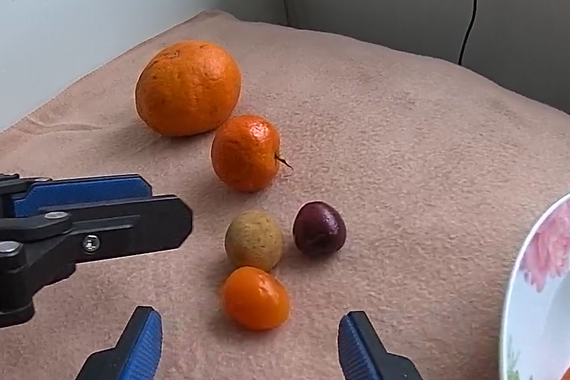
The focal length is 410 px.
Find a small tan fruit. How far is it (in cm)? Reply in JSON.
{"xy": [255, 235], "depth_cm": 17.4}
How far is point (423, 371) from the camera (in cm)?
13.7
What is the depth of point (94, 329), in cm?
17.8
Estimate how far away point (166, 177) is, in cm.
24.2
